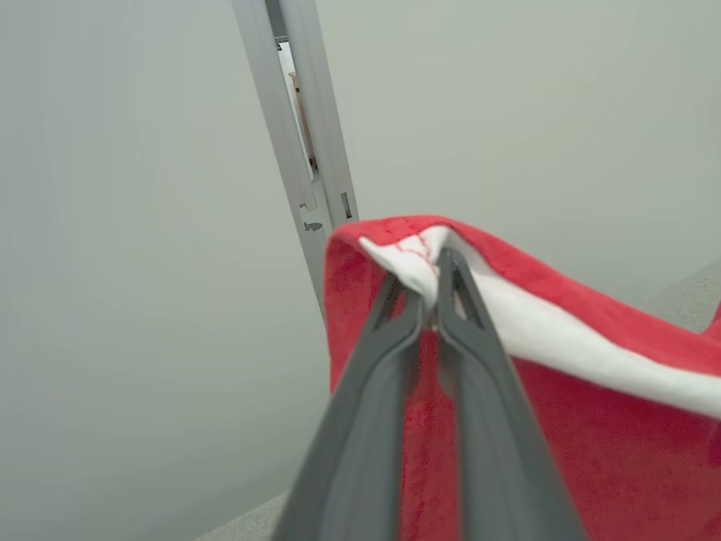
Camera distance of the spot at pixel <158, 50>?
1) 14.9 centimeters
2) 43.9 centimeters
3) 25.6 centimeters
2
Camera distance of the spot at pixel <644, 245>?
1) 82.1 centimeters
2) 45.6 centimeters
1
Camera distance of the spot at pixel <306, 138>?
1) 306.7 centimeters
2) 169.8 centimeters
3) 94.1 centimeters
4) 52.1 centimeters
4
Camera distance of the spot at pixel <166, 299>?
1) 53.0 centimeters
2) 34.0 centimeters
1
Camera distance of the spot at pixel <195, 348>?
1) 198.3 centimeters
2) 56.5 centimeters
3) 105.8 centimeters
2
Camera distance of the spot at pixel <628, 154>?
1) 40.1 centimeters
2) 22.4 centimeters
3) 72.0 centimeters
3
